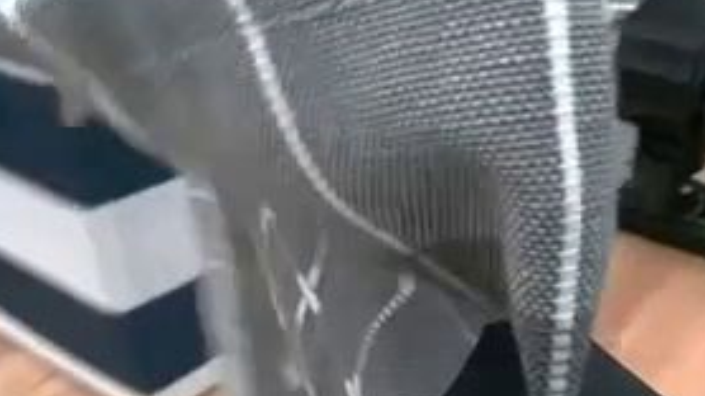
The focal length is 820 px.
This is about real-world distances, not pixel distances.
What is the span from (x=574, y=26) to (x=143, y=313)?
0.401 metres

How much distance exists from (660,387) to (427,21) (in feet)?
1.496

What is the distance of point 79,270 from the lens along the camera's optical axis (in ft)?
1.432

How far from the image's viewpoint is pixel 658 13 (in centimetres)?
55.9

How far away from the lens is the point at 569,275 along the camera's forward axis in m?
0.084

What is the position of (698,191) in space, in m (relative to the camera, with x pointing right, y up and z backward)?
(0.280, 0.005, -0.638)

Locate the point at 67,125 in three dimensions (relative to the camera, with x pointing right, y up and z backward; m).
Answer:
(-0.122, 0.031, -0.372)

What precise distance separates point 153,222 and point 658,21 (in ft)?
1.199

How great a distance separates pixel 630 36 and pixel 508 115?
51.9 cm

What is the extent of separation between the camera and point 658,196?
61.4cm

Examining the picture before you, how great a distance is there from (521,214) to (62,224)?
0.371m

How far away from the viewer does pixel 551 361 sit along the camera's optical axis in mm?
86

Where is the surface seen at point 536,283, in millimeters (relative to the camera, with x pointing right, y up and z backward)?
(20, -9, -86)

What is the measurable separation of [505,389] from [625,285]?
21.12 inches

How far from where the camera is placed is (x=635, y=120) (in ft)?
1.948

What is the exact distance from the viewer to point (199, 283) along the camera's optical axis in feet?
1.533

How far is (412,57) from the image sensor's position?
94 mm

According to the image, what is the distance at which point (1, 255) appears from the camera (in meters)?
0.493
